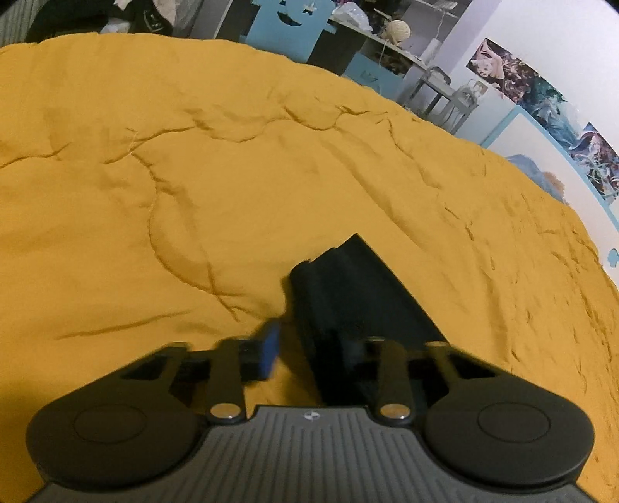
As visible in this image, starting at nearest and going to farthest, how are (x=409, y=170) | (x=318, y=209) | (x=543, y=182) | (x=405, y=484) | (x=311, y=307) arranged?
(x=405, y=484) < (x=311, y=307) < (x=318, y=209) < (x=409, y=170) < (x=543, y=182)

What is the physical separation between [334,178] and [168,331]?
0.237 meters

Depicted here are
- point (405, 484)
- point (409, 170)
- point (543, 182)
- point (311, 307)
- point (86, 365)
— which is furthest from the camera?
point (543, 182)

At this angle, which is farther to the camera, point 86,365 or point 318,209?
point 318,209

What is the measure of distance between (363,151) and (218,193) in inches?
9.33

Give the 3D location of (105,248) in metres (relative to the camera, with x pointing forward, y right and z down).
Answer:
(0.133, -0.114, -0.005)

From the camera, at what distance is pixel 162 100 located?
0.723 ft

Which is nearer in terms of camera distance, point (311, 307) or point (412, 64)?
point (311, 307)

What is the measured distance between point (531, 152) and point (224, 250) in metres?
1.860

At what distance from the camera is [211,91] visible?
0.261 m

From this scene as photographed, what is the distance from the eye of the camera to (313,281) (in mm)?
171

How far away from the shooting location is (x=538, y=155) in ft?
4.040

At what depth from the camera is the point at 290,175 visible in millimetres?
270

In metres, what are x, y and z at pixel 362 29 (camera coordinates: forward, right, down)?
(1.407, 0.343, -1.454)

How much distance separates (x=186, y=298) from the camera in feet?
0.488

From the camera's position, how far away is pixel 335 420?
0.193 ft

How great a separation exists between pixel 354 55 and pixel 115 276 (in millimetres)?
2041

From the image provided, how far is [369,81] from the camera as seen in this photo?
1.555 metres

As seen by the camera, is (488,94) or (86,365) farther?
(488,94)

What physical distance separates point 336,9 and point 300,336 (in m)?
2.203

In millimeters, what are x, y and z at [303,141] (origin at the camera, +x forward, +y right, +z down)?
(318, -6, -135)

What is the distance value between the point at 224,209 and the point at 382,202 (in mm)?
198

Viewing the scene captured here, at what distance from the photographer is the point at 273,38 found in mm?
1227
